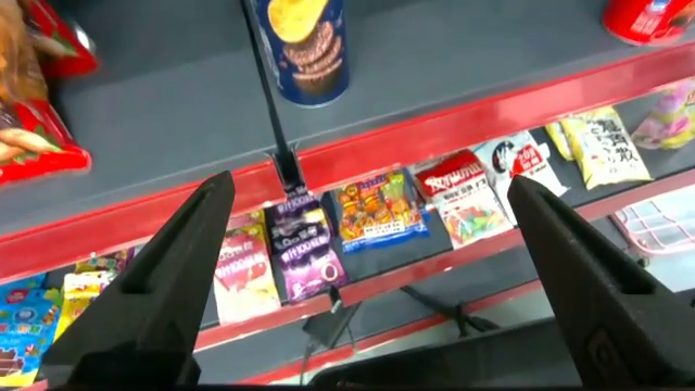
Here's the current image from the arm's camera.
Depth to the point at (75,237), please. about 28.6 cm
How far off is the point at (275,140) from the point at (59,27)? about 25.3 cm
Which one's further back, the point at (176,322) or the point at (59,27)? the point at (59,27)
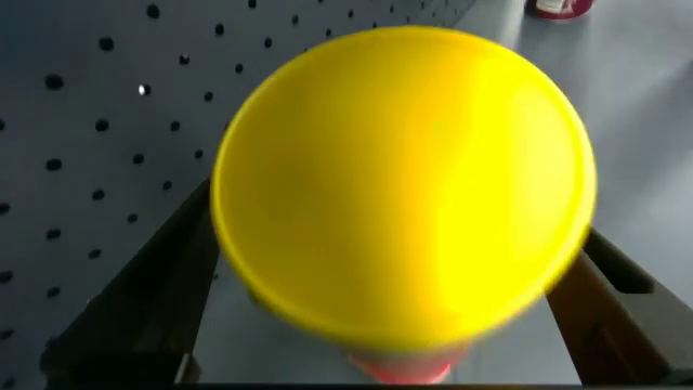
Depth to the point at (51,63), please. about 15.0 cm
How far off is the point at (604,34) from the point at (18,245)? about 51.4 cm
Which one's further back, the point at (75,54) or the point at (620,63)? the point at (620,63)
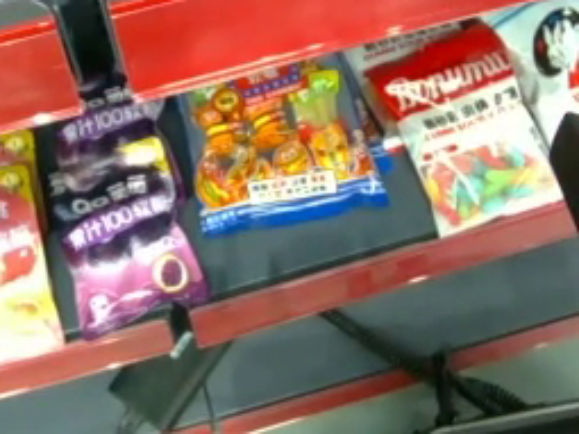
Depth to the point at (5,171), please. about 63.1 cm
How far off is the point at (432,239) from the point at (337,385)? about 40.9 cm
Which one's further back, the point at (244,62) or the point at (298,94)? the point at (298,94)
